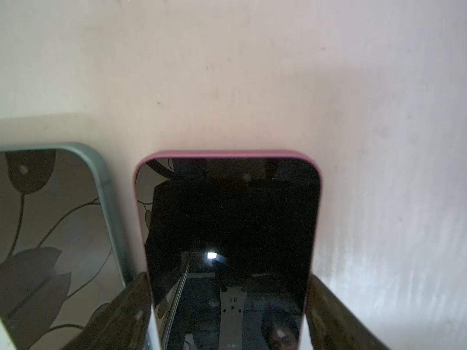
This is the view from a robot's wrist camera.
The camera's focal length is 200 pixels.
quick one: does the grey-green-cased phone seen at [32, 218] have to move left or right to line up with the gripper?
=> Right
Toward which side of the frame must the pink-cased phone seen at [230, 212] be moved to get to the grey-green-cased phone seen at [32, 218]? Say left or right.
=> Left
Which vertical direction in the image leads the gripper toward the grey-green-cased phone seen at [32, 218]?
=> Up
Down or up in the image: which way moves the gripper away from the pink-cased phone seen at [230, 212]?
=> Down
